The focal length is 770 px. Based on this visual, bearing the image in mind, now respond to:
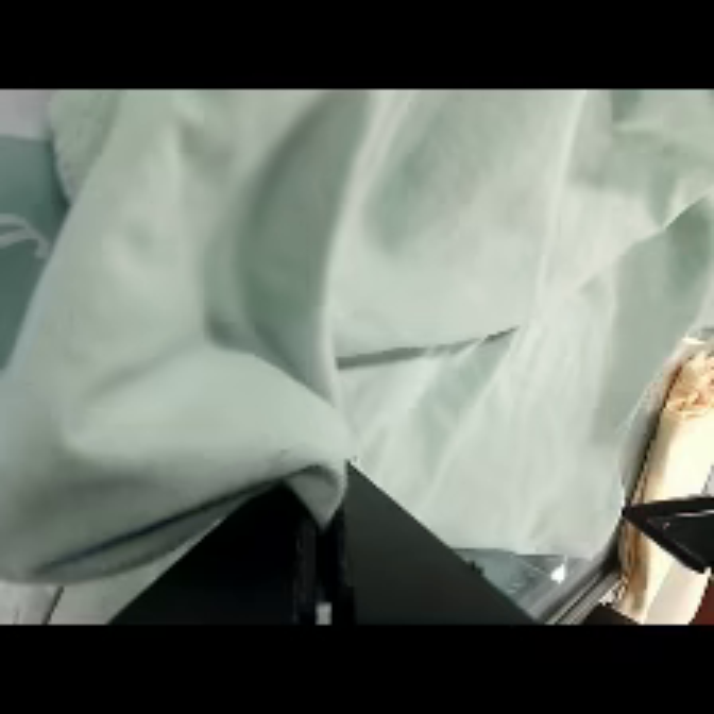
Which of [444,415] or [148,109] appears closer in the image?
[148,109]

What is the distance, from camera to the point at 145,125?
15.7 cm

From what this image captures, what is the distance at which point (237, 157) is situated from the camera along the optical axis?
0.595 ft

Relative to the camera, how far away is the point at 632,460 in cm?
64.5

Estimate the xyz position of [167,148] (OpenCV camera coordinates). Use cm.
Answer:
(-3.5, -4.7, 16.3)

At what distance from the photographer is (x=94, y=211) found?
0.155 meters

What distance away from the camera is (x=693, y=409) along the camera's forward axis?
679 millimetres

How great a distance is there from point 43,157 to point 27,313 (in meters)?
0.031

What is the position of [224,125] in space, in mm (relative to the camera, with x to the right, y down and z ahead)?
(-25, -55, 174)

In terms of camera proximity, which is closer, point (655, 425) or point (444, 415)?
point (444, 415)

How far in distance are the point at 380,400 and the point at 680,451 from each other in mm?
511

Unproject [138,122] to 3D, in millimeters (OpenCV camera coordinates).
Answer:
(-40, -50, 157)

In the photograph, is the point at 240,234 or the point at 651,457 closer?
the point at 240,234

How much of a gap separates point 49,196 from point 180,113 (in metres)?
0.033

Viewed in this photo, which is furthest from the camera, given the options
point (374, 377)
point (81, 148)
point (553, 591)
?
point (553, 591)

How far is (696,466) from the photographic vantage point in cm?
73.9

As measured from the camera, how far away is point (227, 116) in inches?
6.84

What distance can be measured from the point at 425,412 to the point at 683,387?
451mm

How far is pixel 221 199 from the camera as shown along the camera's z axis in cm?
18.4

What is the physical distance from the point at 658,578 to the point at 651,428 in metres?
0.160

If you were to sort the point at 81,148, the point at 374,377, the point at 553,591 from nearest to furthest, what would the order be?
1. the point at 81,148
2. the point at 374,377
3. the point at 553,591

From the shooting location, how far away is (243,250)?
196mm

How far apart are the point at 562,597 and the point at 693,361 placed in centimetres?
23.1
